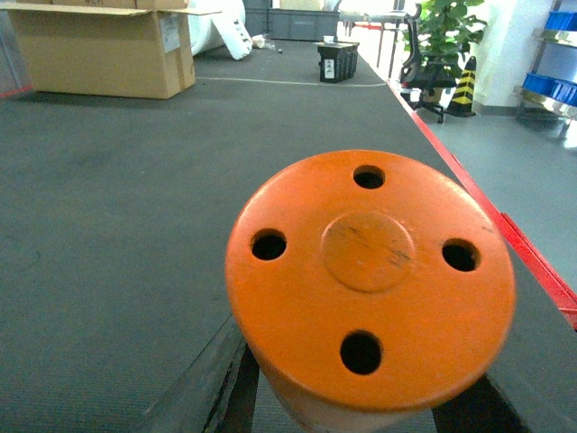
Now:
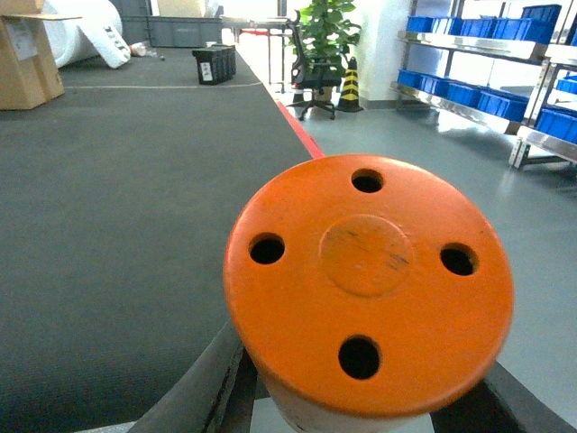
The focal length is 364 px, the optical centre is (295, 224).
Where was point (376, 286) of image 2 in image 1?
moved
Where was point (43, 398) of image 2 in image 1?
out of view
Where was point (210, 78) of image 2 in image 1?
[332, 75]
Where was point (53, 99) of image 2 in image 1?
[186, 90]
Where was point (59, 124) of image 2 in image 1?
[191, 116]
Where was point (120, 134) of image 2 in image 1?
[248, 131]
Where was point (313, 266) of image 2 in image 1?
moved
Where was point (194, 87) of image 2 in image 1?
[314, 85]
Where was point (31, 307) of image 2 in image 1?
[178, 324]
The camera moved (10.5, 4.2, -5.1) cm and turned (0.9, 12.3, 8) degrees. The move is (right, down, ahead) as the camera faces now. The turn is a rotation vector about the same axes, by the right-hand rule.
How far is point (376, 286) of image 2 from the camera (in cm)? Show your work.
Same point in image 1: it moved, so can't triangulate
Depth ≈ 6.7 cm
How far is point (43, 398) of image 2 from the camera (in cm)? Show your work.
Same point in image 1: out of view, so can't triangulate
Depth ≈ 32.3 cm
